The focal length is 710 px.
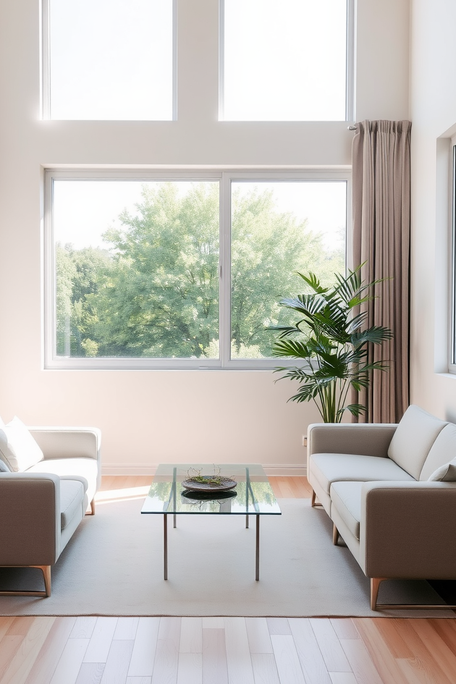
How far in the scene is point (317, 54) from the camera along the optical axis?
19.9 ft

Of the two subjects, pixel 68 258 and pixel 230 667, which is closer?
pixel 230 667

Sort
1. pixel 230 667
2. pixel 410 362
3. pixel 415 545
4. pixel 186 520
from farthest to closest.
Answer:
pixel 410 362 → pixel 186 520 → pixel 415 545 → pixel 230 667

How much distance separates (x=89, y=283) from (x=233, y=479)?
2560 millimetres

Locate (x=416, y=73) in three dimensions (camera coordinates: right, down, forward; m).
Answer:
(1.49, -2.13, 5.68)

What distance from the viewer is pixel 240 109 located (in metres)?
6.01

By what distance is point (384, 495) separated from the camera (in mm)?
3270

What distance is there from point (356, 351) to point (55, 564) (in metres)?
2.77

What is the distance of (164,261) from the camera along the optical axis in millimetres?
6051

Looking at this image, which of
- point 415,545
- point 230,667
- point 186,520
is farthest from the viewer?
point 186,520

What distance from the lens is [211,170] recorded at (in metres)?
6.01

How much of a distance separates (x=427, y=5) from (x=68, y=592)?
4.81 meters

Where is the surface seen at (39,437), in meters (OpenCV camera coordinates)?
(-1.28, 0.65, 4.77)

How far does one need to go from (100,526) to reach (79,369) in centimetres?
181

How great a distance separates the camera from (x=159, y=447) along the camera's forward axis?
19.5 feet

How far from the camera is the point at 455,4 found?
4736mm

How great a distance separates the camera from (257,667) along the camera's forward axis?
2740 millimetres

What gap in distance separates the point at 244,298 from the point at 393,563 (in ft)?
10.4

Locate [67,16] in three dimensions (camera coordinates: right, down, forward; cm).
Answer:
(-137, -277, 598)

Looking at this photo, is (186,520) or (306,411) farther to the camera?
(306,411)

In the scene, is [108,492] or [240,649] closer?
[240,649]

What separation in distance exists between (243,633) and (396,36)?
4.89m

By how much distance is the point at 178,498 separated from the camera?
377cm
